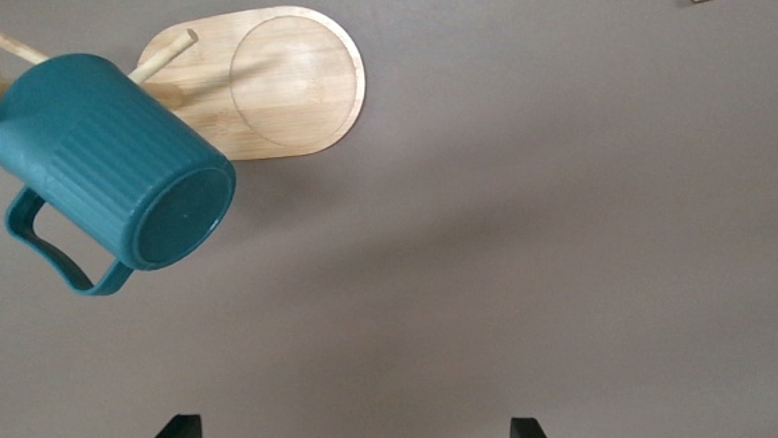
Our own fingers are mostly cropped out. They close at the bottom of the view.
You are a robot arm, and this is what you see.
In the gripper's own coordinates, how far up or down is the teal cup from its approach axis?
Answer: Should be 9.3 cm up.
Find the left/right offset of the teal cup relative to the tips of the gripper.
Answer: Close to 13.8 cm left.
How far in the gripper's pointing direction does the teal cup lie beyond the fingertips?
Answer: 10.5 cm or so.
